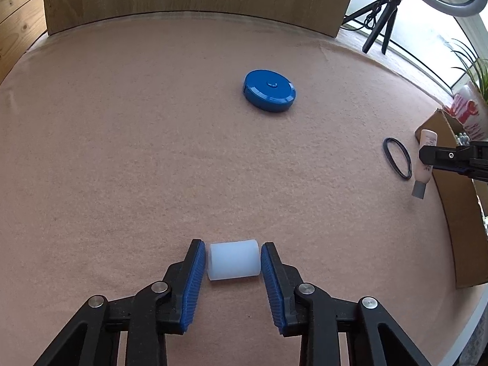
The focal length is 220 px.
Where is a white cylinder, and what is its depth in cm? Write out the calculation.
Pixel: (234, 259)
Edge pixels: (232, 241), (235, 278)
Size in pixels = √((235 − 232)² + (278 − 241)²) = 37 px
Real size ≈ 2.1 cm
Distance from the camera = focal length × real size / size in pixels = 220 × 2.1 / 37 = 12.5 cm
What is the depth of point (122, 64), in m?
0.177
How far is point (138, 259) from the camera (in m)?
0.115
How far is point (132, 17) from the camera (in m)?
0.227
